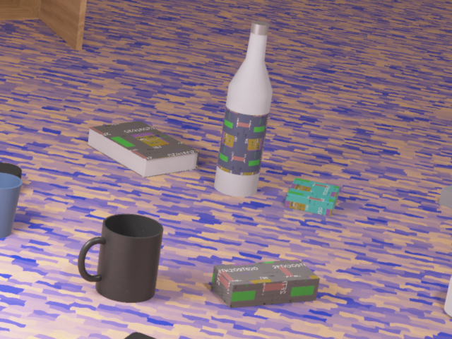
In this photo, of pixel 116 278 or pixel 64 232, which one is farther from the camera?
pixel 64 232

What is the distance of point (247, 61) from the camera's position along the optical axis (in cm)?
216.5

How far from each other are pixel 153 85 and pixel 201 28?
0.582m

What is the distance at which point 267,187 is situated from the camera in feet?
7.492

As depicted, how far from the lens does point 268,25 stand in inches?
84.55

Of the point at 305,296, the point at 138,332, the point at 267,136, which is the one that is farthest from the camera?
the point at 267,136

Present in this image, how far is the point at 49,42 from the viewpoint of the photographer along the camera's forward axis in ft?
9.796

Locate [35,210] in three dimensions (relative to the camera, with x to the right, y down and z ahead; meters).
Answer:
(-0.303, 0.065, 2.040)

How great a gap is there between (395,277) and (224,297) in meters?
0.315

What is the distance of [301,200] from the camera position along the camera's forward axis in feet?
7.196

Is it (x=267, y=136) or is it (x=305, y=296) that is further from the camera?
(x=267, y=136)

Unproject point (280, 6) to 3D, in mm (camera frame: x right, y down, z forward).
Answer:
(159, -474, 3709)

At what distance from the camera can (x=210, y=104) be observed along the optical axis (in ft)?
8.887

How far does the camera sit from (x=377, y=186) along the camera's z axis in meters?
2.368

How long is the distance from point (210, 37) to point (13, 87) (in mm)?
757

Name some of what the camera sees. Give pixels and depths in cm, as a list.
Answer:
- bottle (245,121): 217.3 cm

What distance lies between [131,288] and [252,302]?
17.7cm

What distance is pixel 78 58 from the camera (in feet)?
9.504
